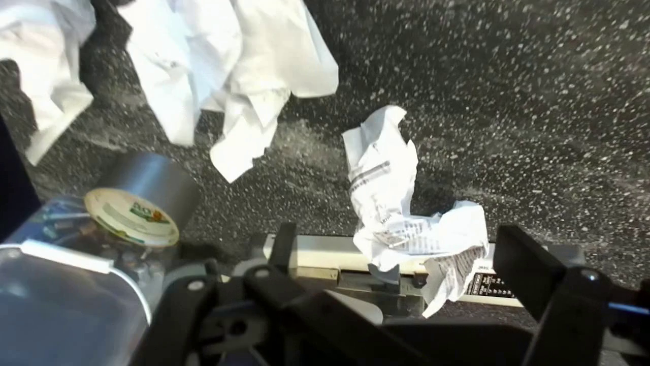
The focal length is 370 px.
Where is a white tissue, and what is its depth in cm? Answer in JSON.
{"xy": [398, 237], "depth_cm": 25.1}
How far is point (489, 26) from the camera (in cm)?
20.7
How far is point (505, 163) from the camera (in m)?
0.272
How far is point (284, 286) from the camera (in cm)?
10.8
